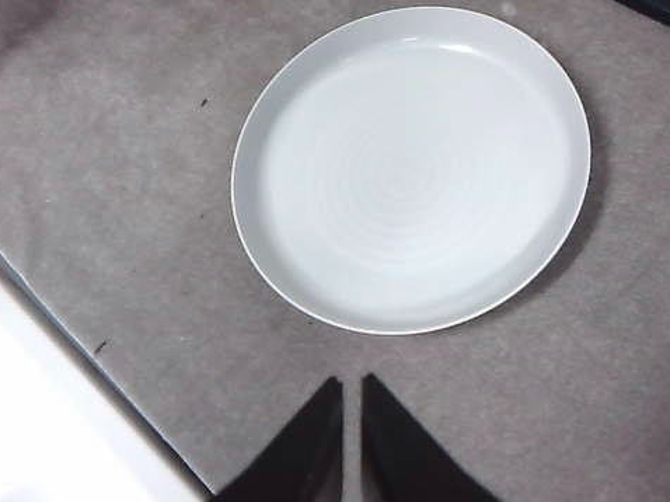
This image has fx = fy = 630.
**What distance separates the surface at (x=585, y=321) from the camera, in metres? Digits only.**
0.289

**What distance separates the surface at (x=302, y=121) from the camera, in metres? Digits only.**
0.363

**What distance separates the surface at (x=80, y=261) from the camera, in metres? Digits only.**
0.379

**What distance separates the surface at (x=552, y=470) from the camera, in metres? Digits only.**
0.273

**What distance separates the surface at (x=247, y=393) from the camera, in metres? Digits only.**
0.324

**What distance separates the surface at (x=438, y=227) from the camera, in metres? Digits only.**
0.321

